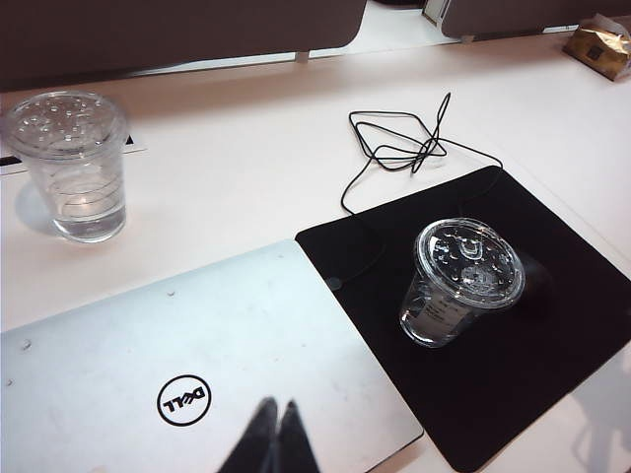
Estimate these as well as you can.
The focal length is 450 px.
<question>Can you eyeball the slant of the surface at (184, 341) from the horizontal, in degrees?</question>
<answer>Around 1°.</answer>
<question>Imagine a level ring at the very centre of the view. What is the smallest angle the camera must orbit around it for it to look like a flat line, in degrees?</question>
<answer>Around 48°.</answer>
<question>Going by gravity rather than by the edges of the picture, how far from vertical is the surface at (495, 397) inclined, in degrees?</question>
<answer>Around 88°.</answer>
